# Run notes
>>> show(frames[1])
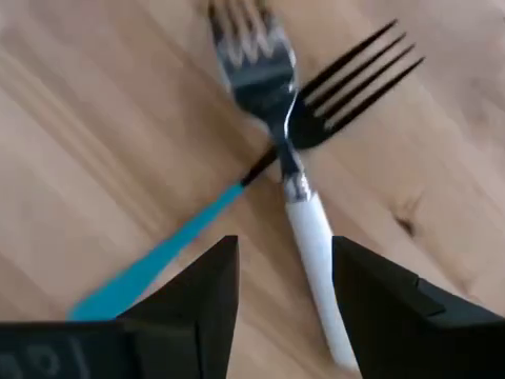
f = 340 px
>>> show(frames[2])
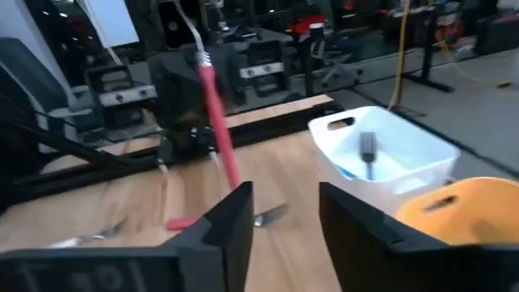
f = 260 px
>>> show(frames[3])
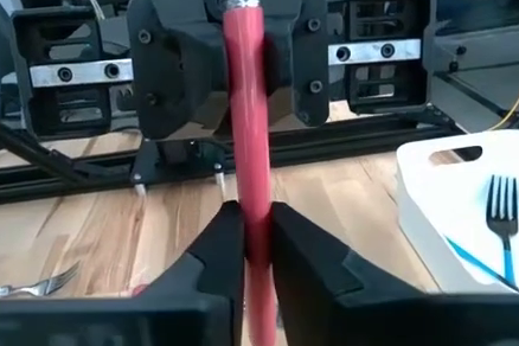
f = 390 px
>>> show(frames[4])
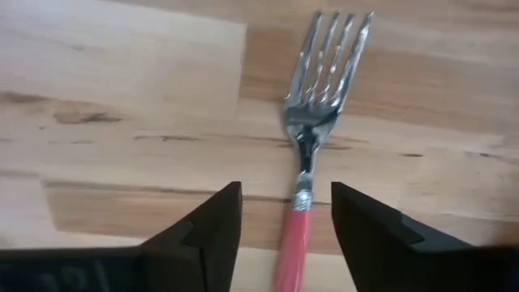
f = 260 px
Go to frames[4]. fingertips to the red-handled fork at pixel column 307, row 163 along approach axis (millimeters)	29
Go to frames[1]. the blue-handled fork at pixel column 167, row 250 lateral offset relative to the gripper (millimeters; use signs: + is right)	-47
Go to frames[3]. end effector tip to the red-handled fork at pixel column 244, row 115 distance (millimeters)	30
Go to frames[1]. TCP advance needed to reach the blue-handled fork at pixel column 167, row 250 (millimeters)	28
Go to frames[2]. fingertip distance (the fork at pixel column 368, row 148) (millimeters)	410
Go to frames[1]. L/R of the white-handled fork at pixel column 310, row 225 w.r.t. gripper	right
